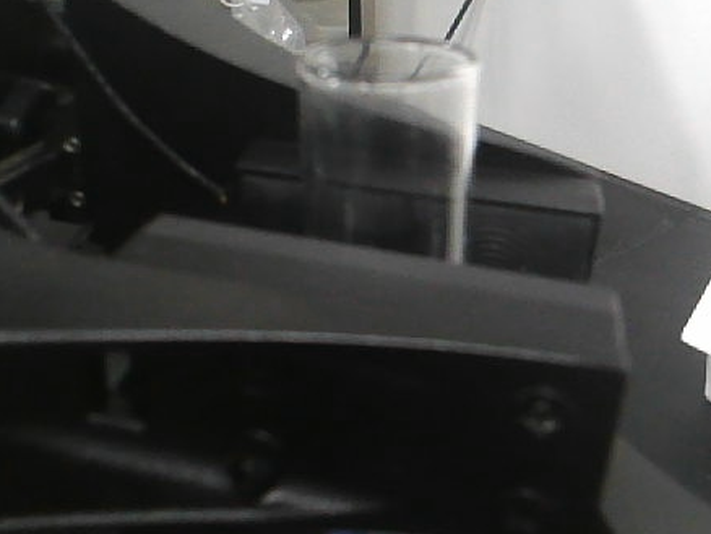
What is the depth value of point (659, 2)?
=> 76 centimetres
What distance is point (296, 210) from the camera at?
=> 12 centimetres
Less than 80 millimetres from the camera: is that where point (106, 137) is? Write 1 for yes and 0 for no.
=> 0
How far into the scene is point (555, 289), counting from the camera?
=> 7 centimetres
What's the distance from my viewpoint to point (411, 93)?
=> 10 centimetres
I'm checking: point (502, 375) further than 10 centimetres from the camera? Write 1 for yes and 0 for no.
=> 0
